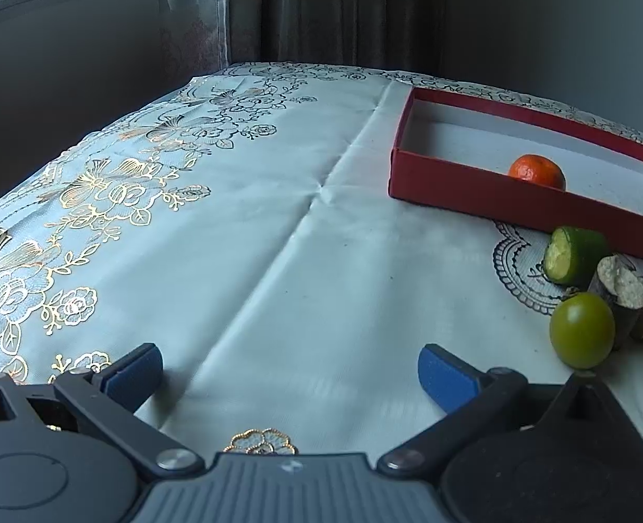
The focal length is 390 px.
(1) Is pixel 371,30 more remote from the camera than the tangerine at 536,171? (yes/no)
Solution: Yes.
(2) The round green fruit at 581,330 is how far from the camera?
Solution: 13.9 cm.
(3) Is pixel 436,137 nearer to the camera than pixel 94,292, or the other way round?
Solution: Pixel 94,292.
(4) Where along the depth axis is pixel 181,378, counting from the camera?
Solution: 14.6 cm.
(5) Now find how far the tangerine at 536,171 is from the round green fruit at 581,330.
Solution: 13.1 cm.
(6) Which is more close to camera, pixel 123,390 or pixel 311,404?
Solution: Pixel 123,390.
